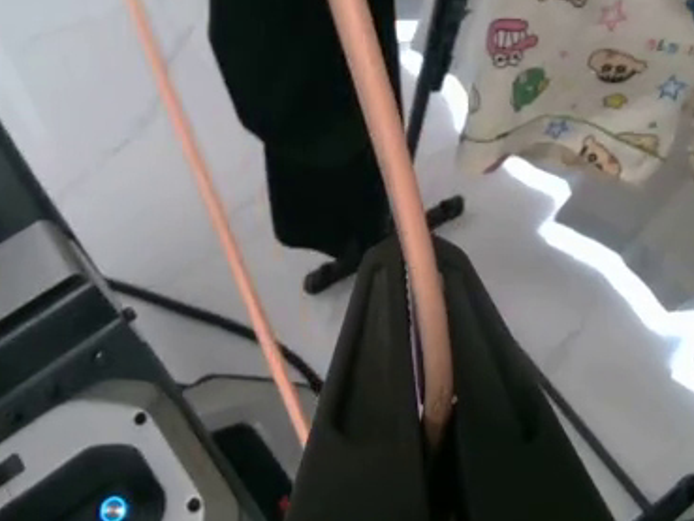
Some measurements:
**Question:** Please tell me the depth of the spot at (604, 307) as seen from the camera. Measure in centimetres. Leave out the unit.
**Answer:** 125.6

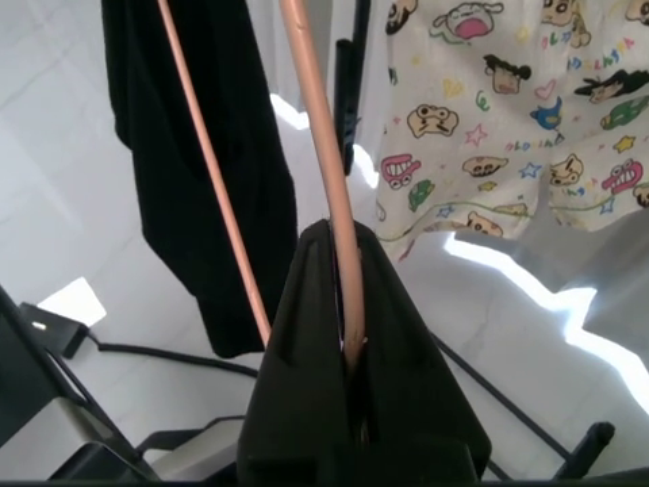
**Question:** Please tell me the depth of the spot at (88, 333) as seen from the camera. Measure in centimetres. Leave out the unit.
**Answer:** 119.6

